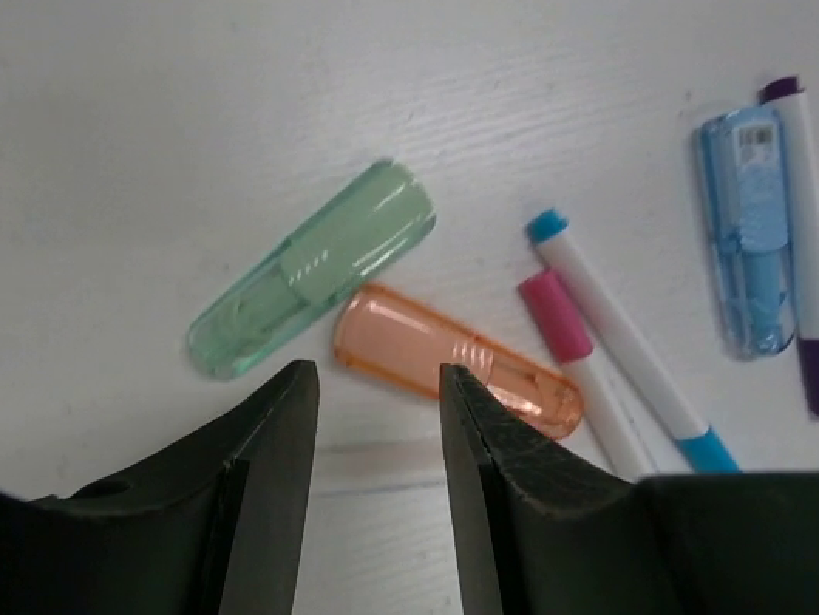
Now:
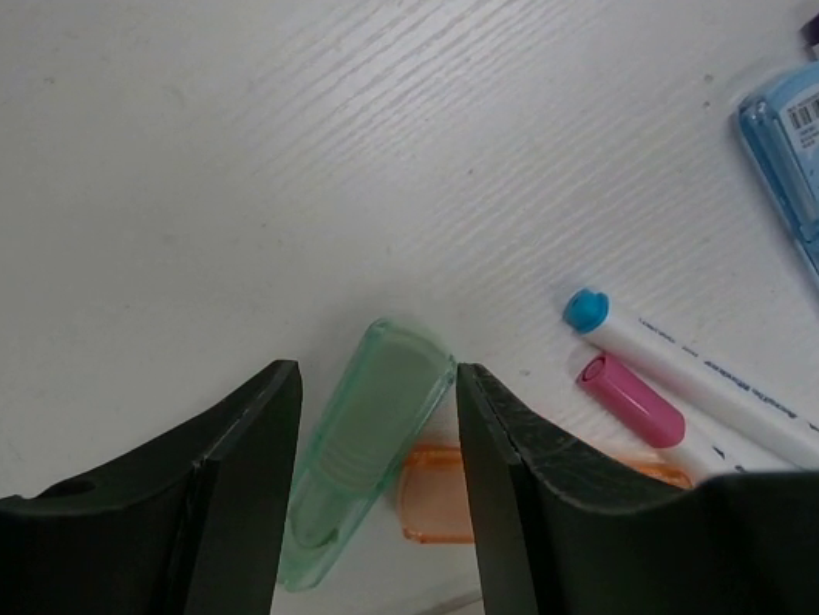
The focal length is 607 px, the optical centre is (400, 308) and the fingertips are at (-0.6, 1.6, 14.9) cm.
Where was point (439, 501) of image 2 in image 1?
[376, 330]
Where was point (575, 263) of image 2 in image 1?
[548, 192]
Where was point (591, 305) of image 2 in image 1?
[552, 219]
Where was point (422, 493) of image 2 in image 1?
[364, 319]
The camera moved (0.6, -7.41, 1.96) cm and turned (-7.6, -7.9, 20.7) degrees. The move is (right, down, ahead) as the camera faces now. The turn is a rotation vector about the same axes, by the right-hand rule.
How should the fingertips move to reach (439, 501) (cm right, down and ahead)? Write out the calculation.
In image 1: (376, 330)
Lens distortion: small
Without the rotation = (376, 330) rotated by (7.6, 7.9, -20.7) degrees = (453, 243)
Shift in y = 243 - 501 = -258 px
Pixels from centre = 243 - 308 = -65 px
Depth = (focal length * move down - pixels from centre * move ahead) / shift = (607 * (-7.41) - (-65) * 1.96) / (-258) = (-4497.87 - (-127.4)) / (-258) = -4370.47 / (-258) = 16.9 cm
Right of the camera = (x - centre x) * depth / focal length = (439 - 400) * 16.9 / 607 = 1.1 cm
Down from the camera = (y - centre y) * depth / focal length = (501 - 308) * 16.9 / 607 = 5.4 cm
From the fingertips = (right, down, depth) - fingertips = (1.1, 5.4, 16.9) - (-0.6, 1.6, 14.9) = (1.7, 3.8, 2.0) cm
Between the fingers? no
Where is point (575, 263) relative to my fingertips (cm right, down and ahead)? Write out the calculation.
In image 1: (548, 192)
Lens distortion: small
Without the rotation = (548, 192) rotated by (7.6, 7.9, -20.7) degrees = (576, 36)
Shift in y = 36 - 263 = -227 px
Pixels from centre = 36 - 308 = -272 px
Depth = (focal length * move down - pixels from centre * move ahead) / shift = (607 * (-7.41) - (-272) * 1.96) / (-227) = (-4497.87 - (-533.12)) / (-227) = -3964.75 / (-227) = 17.5 cm
Right of the camera = (x - centre x) * depth / focal length = (575 - 400) * 17.5 / 607 = 5.0 cm
Down from the camera = (y - centre y) * depth / focal length = (263 - 308) * 17.5 / 607 = -1.3 cm
From the fingertips = (right, down, depth) - fingertips = (5.0, -1.3, 17.5) - (-0.6, 1.6, 14.9) = (5.6, -2.9, 2.6) cm
Between the fingers? no
